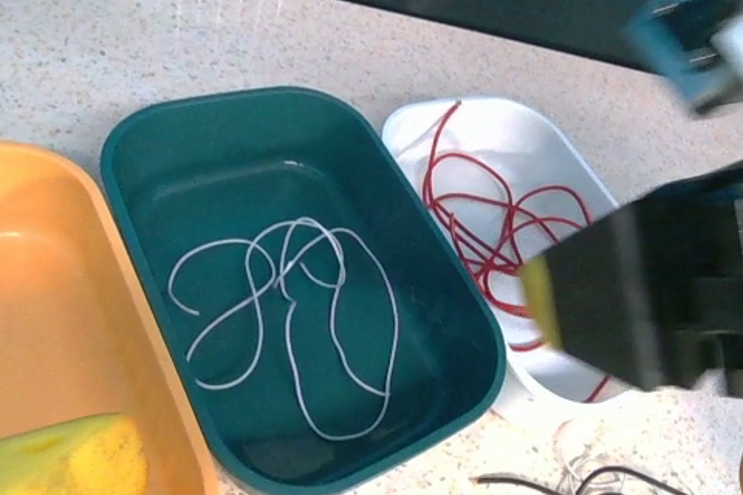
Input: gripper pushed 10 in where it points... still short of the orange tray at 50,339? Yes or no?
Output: No.
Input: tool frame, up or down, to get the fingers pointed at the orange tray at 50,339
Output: Down.
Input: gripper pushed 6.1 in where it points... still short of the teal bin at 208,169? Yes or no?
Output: Yes.
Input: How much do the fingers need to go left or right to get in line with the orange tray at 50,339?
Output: 8.1 in to the left.
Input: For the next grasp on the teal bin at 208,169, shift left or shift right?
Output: Left.
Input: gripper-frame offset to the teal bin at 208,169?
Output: 6.2 in to the left, 2.9 in down and 12.1 in forward.
